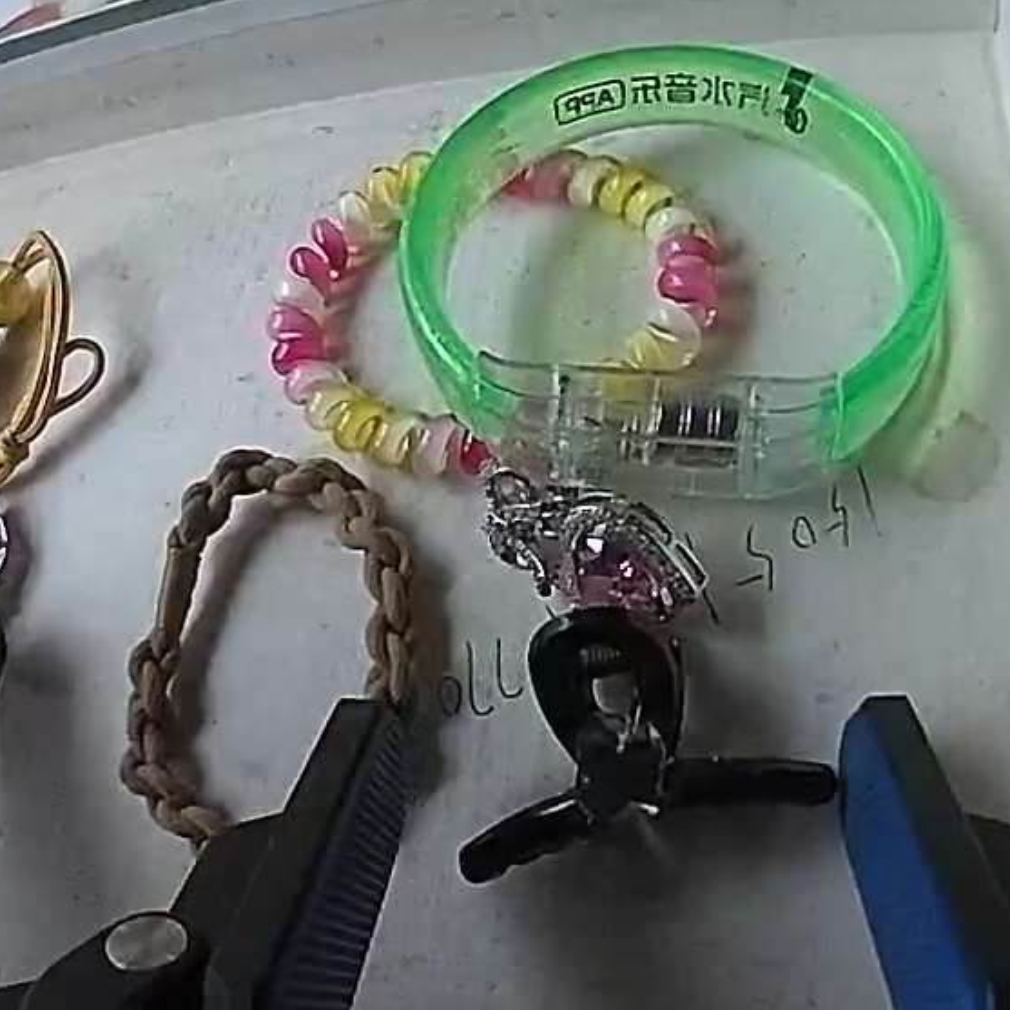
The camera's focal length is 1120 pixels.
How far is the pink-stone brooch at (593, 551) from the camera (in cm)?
14.7
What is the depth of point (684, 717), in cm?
13.7
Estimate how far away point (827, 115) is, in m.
0.16
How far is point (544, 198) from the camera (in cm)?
18.2
